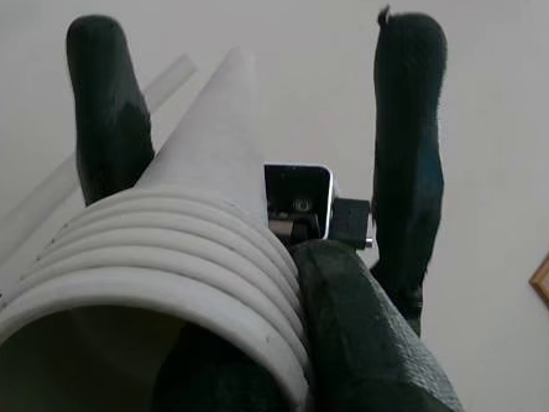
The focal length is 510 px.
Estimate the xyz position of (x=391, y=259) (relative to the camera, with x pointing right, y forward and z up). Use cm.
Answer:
(3.0, 13.3, -1.4)

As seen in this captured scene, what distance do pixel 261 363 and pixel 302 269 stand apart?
2.1cm

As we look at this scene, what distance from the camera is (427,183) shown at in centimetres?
13.3

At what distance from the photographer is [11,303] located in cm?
5.9

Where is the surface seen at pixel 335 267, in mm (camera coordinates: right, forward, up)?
(9, 76, -9)

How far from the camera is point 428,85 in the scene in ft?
0.37

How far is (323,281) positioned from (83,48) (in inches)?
3.39

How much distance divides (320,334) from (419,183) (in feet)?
0.25

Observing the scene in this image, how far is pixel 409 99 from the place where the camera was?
0.12 meters

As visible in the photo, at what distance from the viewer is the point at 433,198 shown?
0.447 ft

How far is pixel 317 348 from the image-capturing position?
0.07 metres

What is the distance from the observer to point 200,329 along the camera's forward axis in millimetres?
61

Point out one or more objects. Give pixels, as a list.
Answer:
- leg (202, 197)

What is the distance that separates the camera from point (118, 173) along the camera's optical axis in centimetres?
12.8
